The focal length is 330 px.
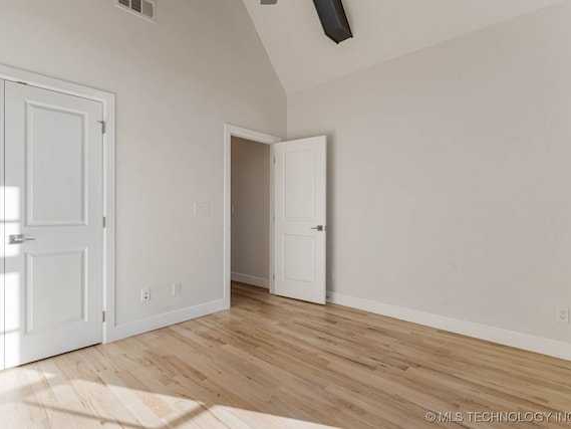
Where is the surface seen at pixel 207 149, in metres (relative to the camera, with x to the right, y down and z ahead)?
(-0.91, -0.76, 3.80)

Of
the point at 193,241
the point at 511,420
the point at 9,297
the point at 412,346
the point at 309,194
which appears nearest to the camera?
the point at 511,420

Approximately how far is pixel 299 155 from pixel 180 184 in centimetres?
171

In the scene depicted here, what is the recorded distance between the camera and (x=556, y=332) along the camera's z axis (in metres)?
2.82

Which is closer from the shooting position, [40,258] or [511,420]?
[511,420]

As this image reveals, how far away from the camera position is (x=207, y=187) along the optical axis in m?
3.81

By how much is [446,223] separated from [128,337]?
3405 mm

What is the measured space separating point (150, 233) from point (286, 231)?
194 centimetres

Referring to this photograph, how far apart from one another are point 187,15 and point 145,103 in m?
1.18

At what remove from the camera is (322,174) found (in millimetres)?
4260

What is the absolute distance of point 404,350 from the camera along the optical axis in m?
2.89

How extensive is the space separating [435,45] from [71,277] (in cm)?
423

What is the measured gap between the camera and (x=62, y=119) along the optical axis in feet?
9.02

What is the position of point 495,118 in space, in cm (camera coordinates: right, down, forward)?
(202, -93, 312)

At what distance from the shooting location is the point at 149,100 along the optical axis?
3.28 m

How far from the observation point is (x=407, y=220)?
3.72 m

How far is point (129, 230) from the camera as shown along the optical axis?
3.16m

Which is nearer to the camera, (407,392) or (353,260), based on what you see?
(407,392)

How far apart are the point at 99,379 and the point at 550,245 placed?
3.83 meters

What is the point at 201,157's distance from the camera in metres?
3.74

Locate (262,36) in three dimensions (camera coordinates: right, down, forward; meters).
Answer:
(-0.32, -2.42, 4.43)

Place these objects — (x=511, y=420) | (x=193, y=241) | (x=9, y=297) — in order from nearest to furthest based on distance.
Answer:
(x=511, y=420)
(x=9, y=297)
(x=193, y=241)

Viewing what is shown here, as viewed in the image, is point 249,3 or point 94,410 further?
point 249,3
